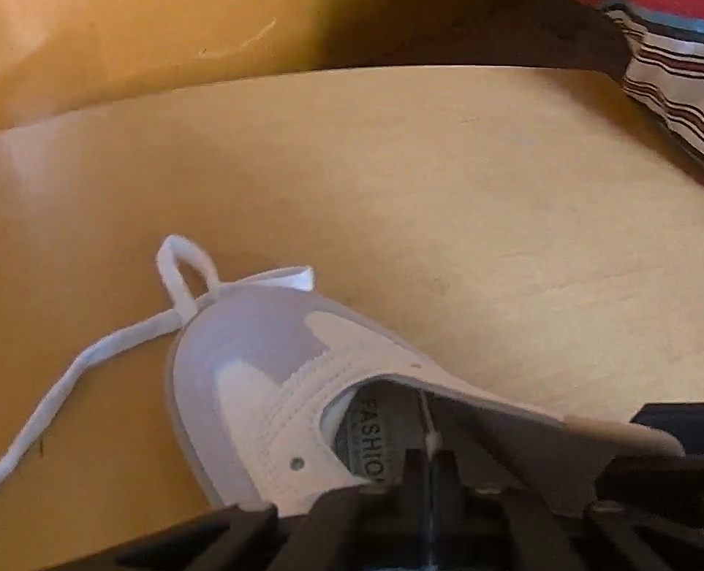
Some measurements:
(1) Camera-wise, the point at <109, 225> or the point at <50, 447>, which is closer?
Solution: the point at <50, 447>
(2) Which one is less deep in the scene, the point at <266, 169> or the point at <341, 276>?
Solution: the point at <341, 276>
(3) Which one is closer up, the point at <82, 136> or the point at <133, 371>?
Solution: the point at <133, 371>
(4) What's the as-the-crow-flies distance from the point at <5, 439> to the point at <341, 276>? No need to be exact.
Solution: around 189 millimeters
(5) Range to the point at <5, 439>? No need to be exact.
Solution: around 210 millimeters
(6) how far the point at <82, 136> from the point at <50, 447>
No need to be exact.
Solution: around 235 millimeters
